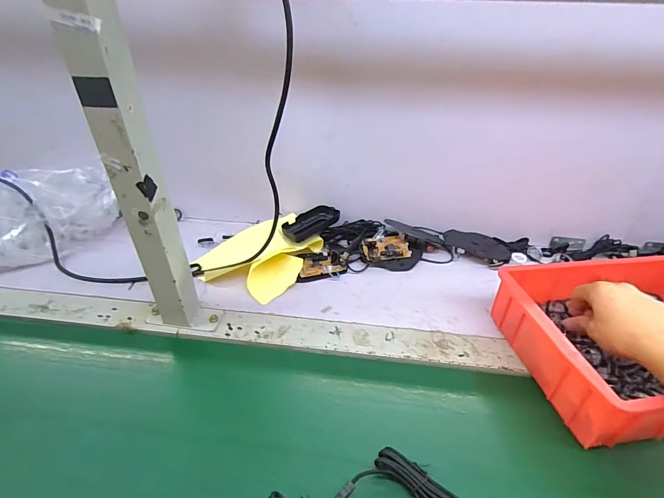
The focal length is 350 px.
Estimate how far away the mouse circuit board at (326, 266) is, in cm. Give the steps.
Edge pixels: (301, 268), (348, 264)
Physical size: about 7.7 cm
Size in pixels = sqrt((348 - 301)^2 + (268 - 264)^2) = 47 px
Distance from the camera = focal length * physical size / size in pixels = 350 * 7.7 / 47 = 57.3 cm
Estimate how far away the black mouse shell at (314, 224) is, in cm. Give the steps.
Edge pixels: (284, 236), (339, 211)
Physical size: about 10.8 cm
Size in pixels = sqrt((339 - 284)^2 + (236 - 211)^2) = 60 px
Distance from the camera = focal length * physical size / size in pixels = 350 * 10.8 / 60 = 63.0 cm
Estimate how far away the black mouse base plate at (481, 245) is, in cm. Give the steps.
Edge pixels: (443, 236), (511, 253)
Physical size: about 12.6 cm
Size in pixels = sqrt((511 - 443)^2 + (253 - 236)^2) = 70 px
Distance from the camera = focal length * physical size / size in pixels = 350 * 12.6 / 70 = 63.0 cm
